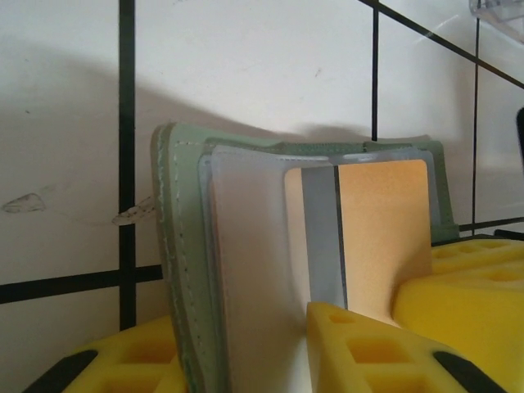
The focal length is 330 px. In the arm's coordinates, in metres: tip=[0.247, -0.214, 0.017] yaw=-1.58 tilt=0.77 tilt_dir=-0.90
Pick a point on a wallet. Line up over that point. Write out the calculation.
Wallet: at (239, 278)
Where the gripper would land: (265, 316)
Error right in the picture ≈ -0.017 m
Error up in the picture ≈ 0.016 m
Picture right, in the arm's axes = (cos(yaw), sin(yaw)) = (cos(-1.58), sin(-1.58)) = (-0.009, -1.000)
Picture up, in the arm's axes = (-sin(yaw), cos(yaw)) = (1.000, -0.009)
Move = error right × picture right + error up × picture up = -0.017 × (-0.009, -1.000) + 0.016 × (1.000, -0.009) = (0.016, 0.017) m
New position = tip + move = (0.247, -0.214) + (0.016, 0.017) = (0.263, -0.197) m
Distance to move = √(0.016² + 0.017²) = 0.023 m
Lined up to begin with (within 0.02 m)? 0.023 ≥ 0.02, so no
